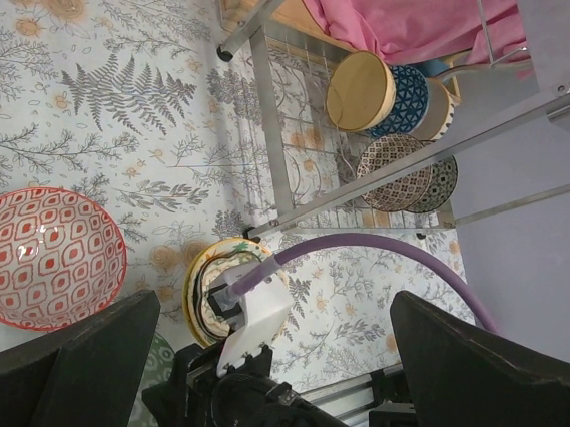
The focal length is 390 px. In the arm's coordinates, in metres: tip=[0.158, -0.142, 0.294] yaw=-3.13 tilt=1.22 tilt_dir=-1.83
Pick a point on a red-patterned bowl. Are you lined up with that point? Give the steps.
Red-patterned bowl: at (43, 253)
Spot straight below the gripper: (99, 325)
Gap right in the image: about -0.056 m
Gap up in the image: about 0.064 m
Image right, in the arm's axes = (cos(yaw), sin(yaw)) = (cos(-3.13), sin(-3.13)) = (-1.000, -0.012)
Image up, in the arm's axes = (-sin(yaw), cos(yaw)) = (0.012, -1.000)
Move = gap right * image right + gap up * image up = -0.056 * (-1.000, -0.012) + 0.064 * (0.012, -1.000) = (0.057, -0.063) m
Target = tip + move = (0.158, -0.142) + (0.057, -0.063) = (0.215, -0.205) m
Distance to move = sqrt(0.057^2 + (-0.063)^2) = 0.085 m
Lined up (within 0.02 m)? 0.085 >= 0.02, so no
